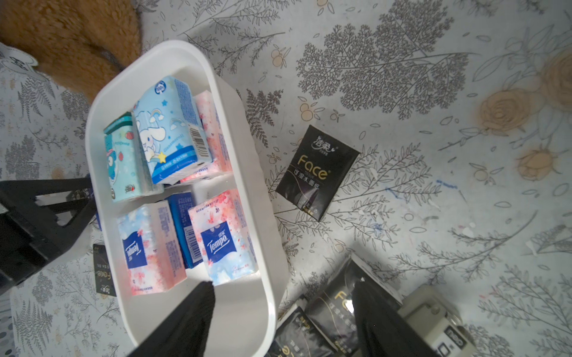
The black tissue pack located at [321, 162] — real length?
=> Approximately 0.061 m.
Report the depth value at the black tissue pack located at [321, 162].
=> Approximately 0.162 m.
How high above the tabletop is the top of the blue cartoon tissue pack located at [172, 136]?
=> Approximately 0.065 m.
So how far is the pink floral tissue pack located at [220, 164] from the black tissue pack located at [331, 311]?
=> Approximately 0.150 m.
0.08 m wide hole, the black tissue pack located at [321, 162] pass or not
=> Yes.
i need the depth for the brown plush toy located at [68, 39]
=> Approximately 0.209 m.
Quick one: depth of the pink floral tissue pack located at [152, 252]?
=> Approximately 0.176 m.
